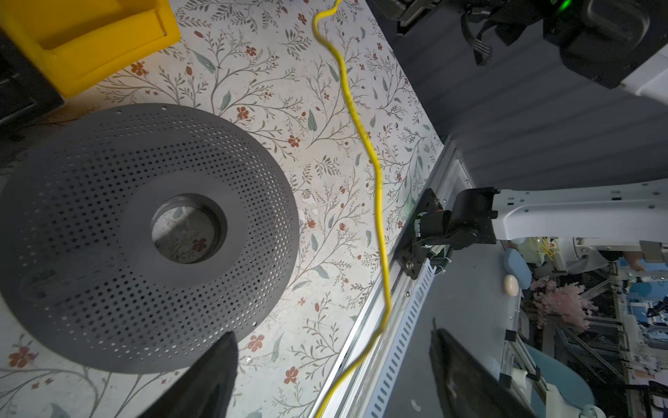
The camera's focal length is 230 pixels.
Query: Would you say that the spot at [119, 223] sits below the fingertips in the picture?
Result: No.
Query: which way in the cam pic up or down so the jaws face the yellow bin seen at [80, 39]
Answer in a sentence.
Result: For the fingers to point right at the yellow bin, the wrist-cam view says move up.
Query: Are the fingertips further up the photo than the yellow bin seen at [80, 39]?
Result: No.
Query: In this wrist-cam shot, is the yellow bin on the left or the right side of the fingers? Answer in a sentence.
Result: Aligning the TCP with the yellow bin requires a shift to the left.
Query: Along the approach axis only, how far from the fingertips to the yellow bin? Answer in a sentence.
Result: Along where the gripper points, the separation between its tips and the yellow bin is 164 mm.
